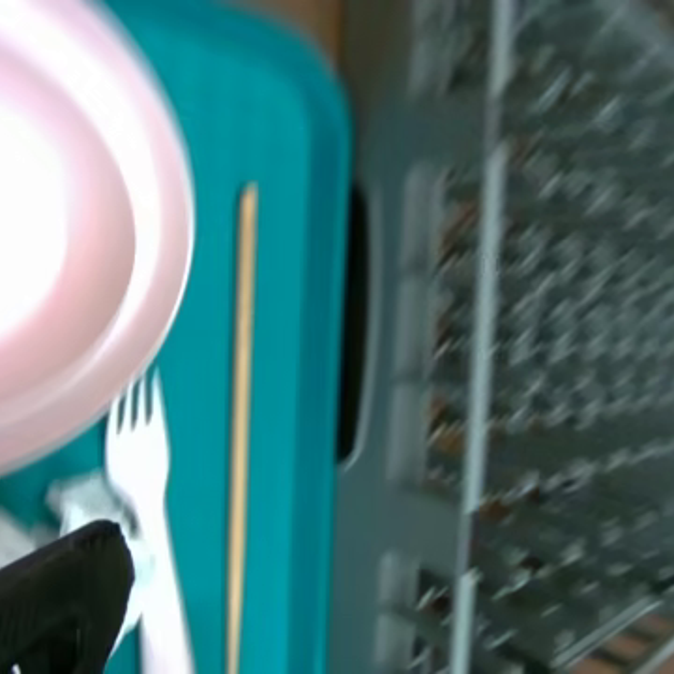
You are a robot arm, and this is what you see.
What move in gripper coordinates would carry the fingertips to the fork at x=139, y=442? left 4.6 inches, down 3.1 inches and forward 5.5 inches
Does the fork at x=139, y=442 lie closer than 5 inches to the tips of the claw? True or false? false
